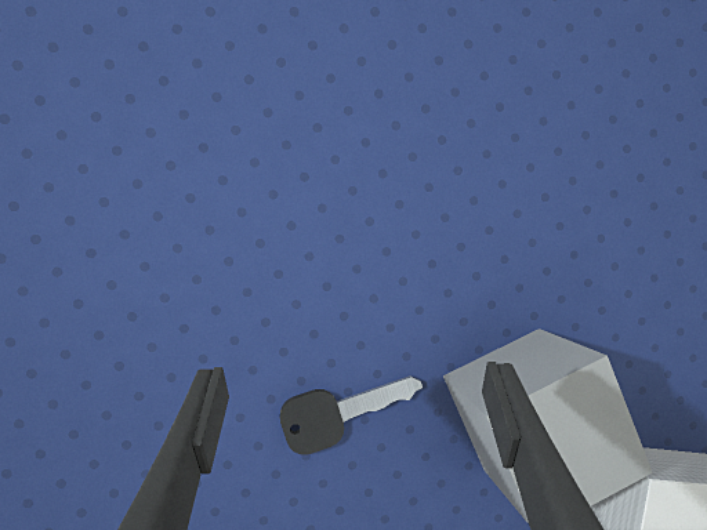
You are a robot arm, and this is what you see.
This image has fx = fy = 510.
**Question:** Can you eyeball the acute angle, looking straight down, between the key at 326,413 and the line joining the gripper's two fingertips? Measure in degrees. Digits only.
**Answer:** 16

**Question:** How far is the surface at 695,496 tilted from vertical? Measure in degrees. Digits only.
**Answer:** 90

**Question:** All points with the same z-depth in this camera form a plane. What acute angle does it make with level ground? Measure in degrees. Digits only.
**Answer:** 9

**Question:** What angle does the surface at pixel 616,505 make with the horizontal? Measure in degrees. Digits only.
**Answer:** 90

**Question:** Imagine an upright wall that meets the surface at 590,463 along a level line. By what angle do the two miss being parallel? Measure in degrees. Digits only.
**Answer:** 90

